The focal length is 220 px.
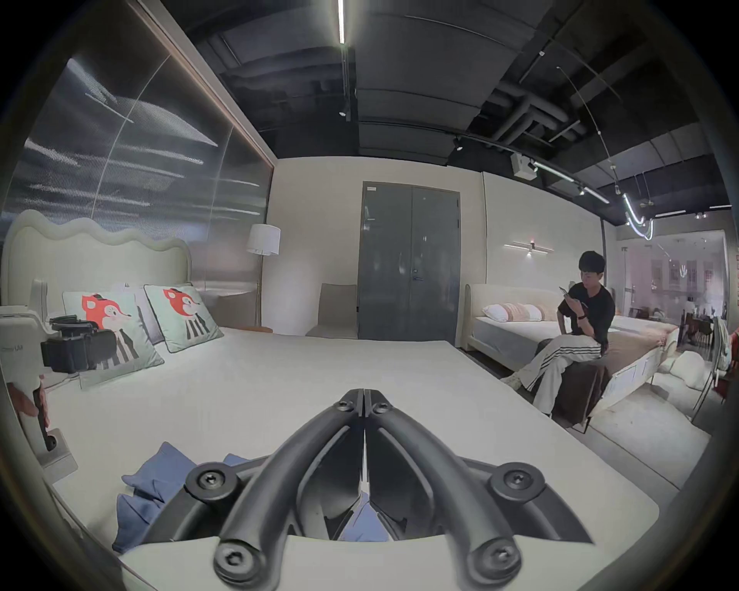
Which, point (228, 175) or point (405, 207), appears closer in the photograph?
point (228, 175)

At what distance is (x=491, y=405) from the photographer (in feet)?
1.884

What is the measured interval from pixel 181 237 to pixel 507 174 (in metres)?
4.514

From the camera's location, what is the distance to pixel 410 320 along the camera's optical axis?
2990 mm

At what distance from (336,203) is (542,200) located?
11.956 ft

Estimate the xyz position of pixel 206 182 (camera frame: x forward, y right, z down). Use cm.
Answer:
(145.9, -149.7, -104.9)

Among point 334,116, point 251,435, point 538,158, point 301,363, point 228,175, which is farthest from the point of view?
point 334,116

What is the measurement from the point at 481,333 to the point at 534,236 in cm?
207.0

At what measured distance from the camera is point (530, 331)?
69.20 inches

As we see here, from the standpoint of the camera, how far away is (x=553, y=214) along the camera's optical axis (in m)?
2.926

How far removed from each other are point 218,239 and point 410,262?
7.781 feet

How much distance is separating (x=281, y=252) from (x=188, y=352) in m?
2.249

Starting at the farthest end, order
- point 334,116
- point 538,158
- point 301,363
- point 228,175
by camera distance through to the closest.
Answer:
point 334,116
point 538,158
point 228,175
point 301,363

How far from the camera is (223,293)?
1982mm

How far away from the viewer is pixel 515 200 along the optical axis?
9.500 ft

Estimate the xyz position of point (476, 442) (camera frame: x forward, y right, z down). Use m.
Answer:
(0.409, 0.256, 0.349)

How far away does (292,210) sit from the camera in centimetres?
282.8

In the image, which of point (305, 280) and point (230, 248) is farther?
point (305, 280)

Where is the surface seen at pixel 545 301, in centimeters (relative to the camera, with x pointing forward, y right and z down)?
(270.4, 276.2, 7.2)

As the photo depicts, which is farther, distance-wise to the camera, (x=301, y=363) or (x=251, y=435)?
(x=301, y=363)

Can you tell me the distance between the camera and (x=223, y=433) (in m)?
0.372

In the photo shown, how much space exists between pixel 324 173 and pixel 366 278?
1666 millimetres

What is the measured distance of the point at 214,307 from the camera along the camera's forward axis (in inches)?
71.62
